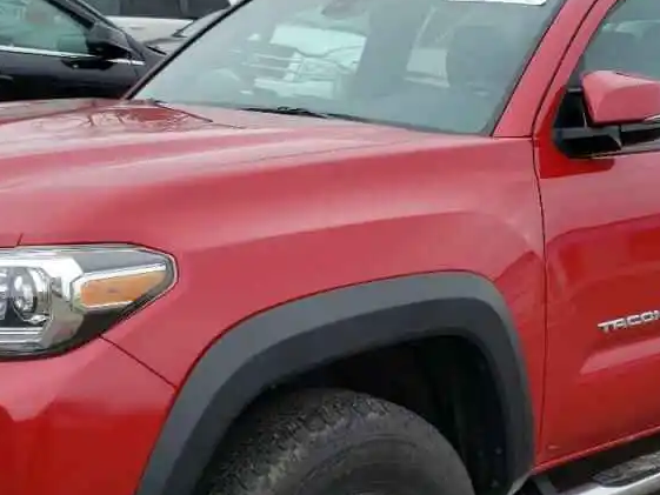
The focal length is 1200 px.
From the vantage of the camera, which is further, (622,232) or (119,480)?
(622,232)

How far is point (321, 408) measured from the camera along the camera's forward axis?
2462mm

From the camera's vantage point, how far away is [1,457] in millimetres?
2041

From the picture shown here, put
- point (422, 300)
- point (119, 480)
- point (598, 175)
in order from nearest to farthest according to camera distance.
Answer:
point (119, 480)
point (422, 300)
point (598, 175)

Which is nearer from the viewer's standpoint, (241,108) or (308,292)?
(308,292)

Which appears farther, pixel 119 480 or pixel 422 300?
pixel 422 300

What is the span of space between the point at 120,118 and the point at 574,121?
115cm

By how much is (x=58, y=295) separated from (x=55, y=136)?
0.72 metres

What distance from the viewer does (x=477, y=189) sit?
8.93 ft

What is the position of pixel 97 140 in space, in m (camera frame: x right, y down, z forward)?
(-0.51, -0.23, 2.65)

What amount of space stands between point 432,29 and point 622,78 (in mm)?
668

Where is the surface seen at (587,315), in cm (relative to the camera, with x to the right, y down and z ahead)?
(63, 17, 293)

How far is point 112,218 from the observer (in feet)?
7.17

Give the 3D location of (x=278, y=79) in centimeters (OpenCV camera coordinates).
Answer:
(-15, -48, 350)

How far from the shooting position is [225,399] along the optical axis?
7.25 feet

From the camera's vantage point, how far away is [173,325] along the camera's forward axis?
2.17 metres

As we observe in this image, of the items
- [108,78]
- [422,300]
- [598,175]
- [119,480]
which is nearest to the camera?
[119,480]

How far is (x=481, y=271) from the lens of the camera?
8.73ft

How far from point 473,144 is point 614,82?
358 millimetres

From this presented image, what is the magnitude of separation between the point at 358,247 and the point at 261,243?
24cm

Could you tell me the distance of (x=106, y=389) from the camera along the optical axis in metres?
2.09

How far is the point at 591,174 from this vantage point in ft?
9.70

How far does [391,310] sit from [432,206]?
0.28 meters
